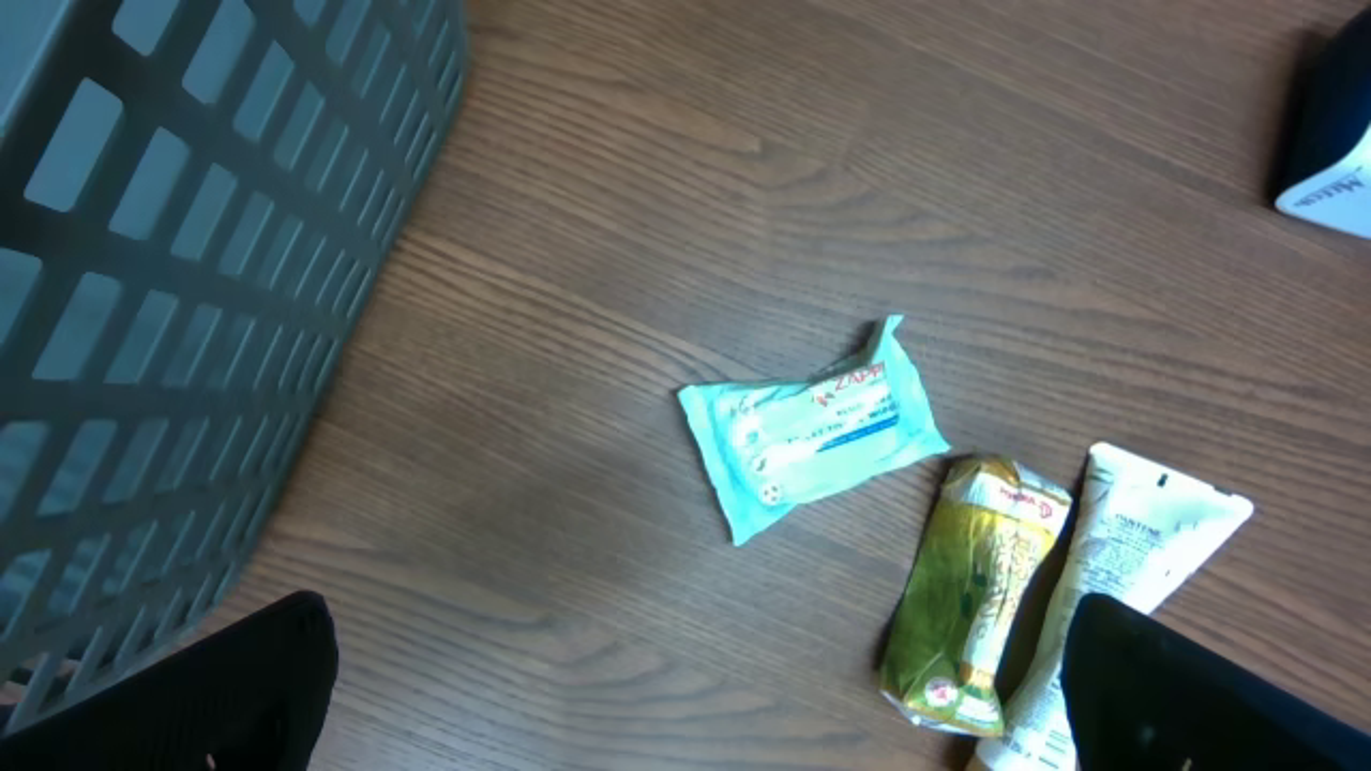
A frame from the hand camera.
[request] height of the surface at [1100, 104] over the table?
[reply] approximately 0.000m
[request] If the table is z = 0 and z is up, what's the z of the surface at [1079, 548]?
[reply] approximately 0.018m
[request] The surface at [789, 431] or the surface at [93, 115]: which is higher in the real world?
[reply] the surface at [93, 115]
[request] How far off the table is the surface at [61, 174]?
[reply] approximately 0.228m
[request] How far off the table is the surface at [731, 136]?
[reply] approximately 0.000m
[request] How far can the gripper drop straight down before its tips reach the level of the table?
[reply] approximately 0.278m
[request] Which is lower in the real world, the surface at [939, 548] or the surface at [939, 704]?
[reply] the surface at [939, 548]
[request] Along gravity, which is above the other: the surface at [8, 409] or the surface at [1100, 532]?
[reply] the surface at [8, 409]
